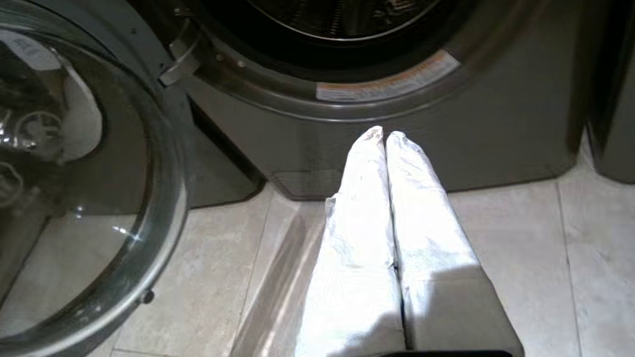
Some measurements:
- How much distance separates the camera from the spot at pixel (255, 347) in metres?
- 0.884 meters.
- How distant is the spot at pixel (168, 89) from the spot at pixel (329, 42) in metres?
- 0.273 meters.
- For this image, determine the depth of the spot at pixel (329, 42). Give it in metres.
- 0.709 meters.
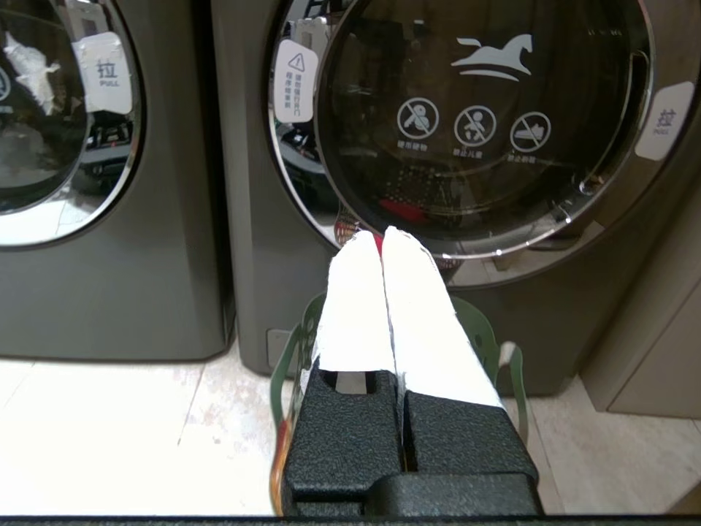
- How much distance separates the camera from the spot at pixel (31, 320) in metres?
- 0.842 meters.
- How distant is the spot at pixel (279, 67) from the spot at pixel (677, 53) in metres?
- 0.469 meters.
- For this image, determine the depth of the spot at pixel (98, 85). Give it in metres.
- 0.600 meters.
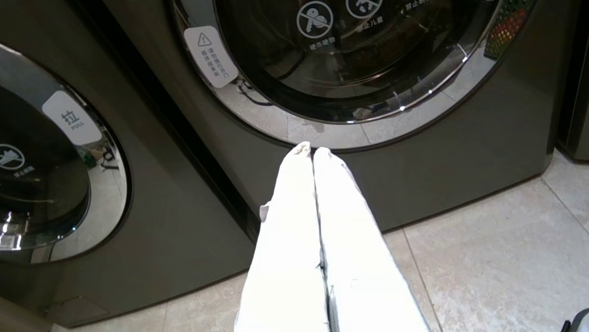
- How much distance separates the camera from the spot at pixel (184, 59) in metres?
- 0.552 meters.
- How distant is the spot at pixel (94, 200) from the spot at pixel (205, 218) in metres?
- 0.227 meters.
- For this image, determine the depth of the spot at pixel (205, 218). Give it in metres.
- 0.806 meters.
